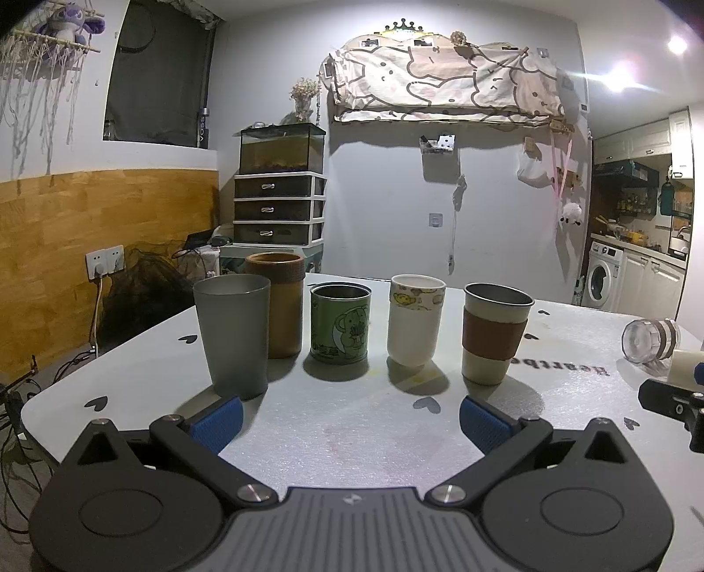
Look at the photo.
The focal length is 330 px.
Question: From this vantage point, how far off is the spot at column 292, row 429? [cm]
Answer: 27.0

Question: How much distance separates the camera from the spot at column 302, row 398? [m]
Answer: 0.314

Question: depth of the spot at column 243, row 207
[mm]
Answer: 1158

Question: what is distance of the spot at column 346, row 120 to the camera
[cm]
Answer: 112.3

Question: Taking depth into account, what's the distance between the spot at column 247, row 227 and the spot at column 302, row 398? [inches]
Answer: 40.6

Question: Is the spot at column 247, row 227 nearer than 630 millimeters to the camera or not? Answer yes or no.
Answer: no

